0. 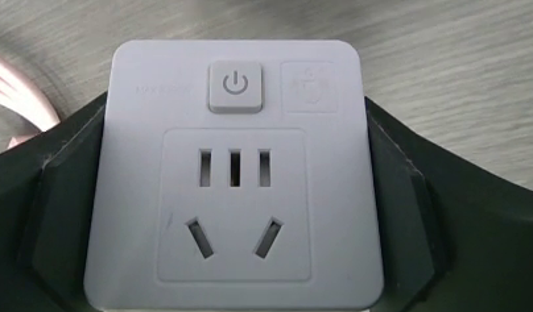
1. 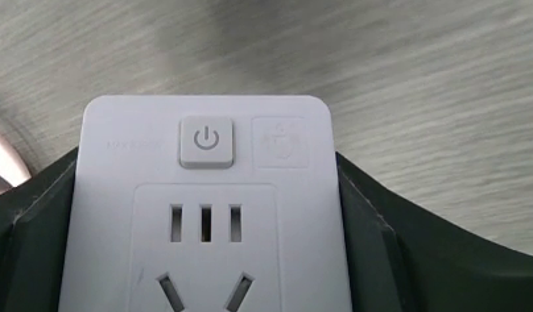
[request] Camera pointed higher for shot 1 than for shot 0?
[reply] yes
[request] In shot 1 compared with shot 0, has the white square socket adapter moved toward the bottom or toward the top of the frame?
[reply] toward the bottom
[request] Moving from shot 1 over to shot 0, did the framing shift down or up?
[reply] down
